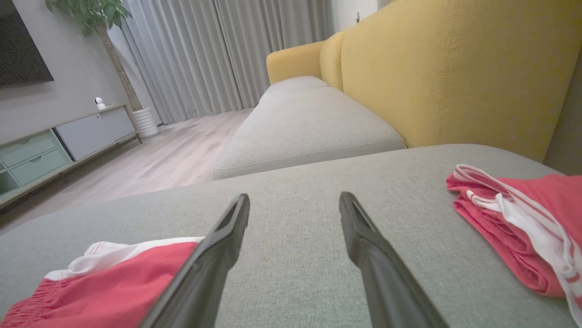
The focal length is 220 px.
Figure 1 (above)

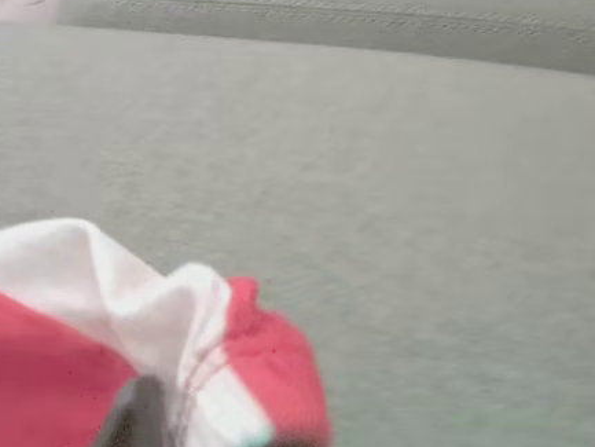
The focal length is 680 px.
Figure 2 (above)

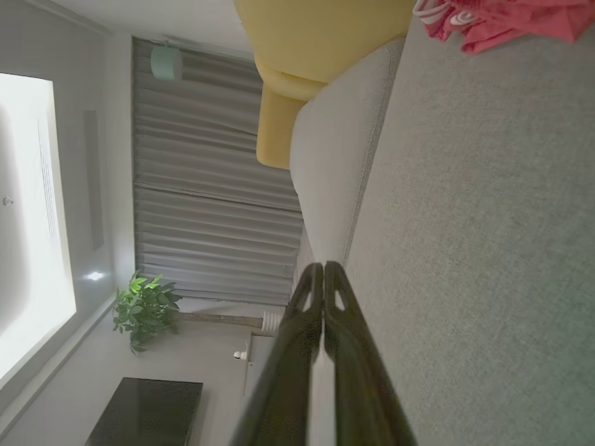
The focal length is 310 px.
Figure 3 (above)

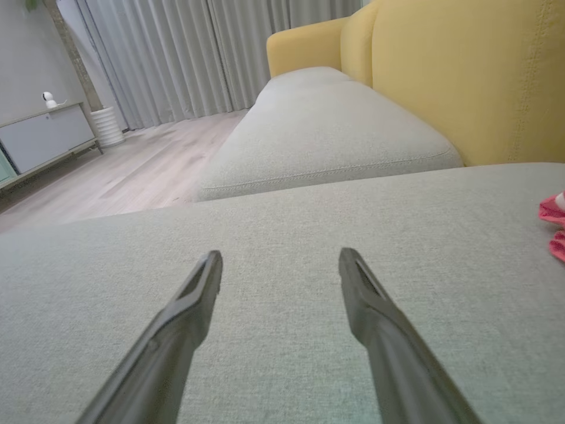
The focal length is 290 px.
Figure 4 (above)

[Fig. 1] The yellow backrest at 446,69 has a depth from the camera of 0.45 meters.
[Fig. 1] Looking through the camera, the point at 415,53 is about 0.52 meters away.
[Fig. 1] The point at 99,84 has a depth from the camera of 2.61 meters.
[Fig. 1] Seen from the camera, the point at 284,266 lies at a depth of 0.22 meters.
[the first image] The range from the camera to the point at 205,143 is 2.20 meters.
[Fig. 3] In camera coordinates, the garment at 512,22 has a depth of 0.14 meters.
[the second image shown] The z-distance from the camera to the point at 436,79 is 0.32 meters.
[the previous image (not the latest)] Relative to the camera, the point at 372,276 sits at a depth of 0.30 meters.
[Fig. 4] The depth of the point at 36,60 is 2.56 meters.
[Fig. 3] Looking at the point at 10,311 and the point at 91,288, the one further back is the point at 91,288.
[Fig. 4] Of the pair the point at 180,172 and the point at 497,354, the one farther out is the point at 180,172.
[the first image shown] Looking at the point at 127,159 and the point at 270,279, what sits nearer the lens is the point at 270,279.
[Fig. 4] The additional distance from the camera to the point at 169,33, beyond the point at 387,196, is 2.96 meters.
